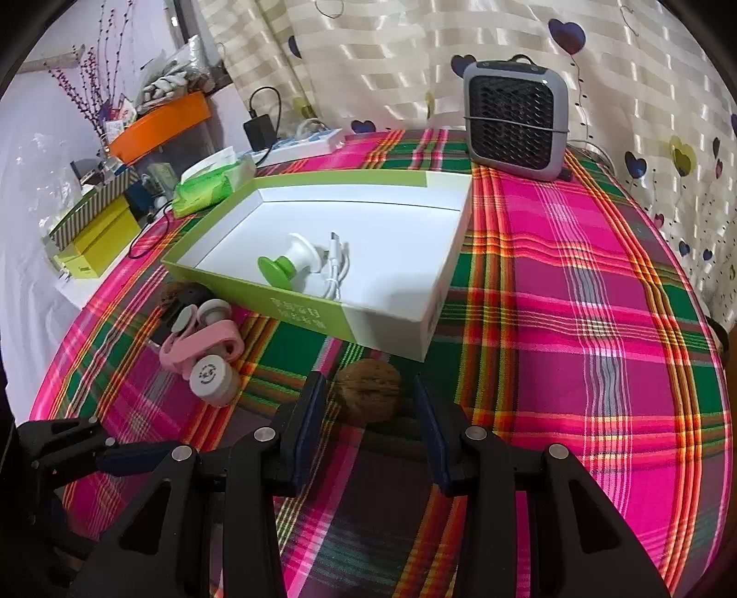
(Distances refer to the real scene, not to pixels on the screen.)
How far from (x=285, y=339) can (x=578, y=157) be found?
474 millimetres

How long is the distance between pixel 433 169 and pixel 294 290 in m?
0.22

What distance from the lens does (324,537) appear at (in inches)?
3.61

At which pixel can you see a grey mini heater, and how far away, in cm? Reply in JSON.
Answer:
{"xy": [515, 120], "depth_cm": 21.3}

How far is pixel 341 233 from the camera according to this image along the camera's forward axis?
9.04 inches

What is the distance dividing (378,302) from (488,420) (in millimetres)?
94

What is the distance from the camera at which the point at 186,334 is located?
0.535 feet

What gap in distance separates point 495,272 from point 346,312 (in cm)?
10.5

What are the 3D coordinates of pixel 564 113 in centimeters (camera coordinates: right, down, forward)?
(19.3, -19.1, 17.5)

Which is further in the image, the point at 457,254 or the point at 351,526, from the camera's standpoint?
the point at 457,254

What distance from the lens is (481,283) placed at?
6.62 inches

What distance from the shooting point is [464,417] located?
3.51 inches

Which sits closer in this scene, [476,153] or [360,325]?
[360,325]

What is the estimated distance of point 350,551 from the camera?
86mm

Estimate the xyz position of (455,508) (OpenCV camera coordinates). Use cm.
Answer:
(3.7, 8.3, 9.1)

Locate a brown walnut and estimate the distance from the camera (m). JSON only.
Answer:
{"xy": [368, 393], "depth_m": 0.113}

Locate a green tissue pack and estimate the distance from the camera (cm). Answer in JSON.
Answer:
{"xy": [212, 183], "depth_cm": 35.2}

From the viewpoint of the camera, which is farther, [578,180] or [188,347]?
[578,180]

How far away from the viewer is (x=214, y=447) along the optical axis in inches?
5.00

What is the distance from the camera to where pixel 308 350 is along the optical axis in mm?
160

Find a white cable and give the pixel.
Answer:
[336, 267]
